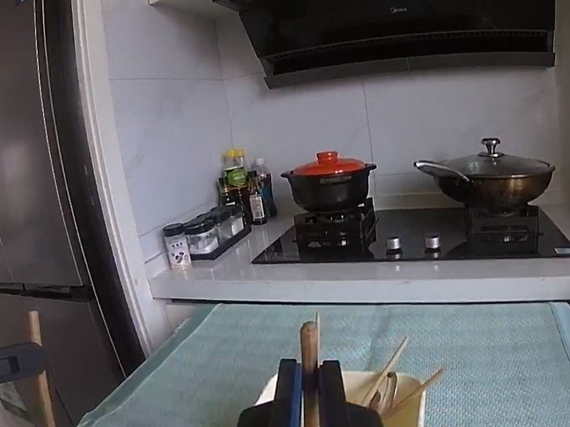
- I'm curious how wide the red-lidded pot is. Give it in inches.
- roughly 8.1 inches
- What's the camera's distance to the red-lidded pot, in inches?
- Depth: 39.9 inches.
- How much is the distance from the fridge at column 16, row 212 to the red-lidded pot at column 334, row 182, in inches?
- About 37.1 inches.
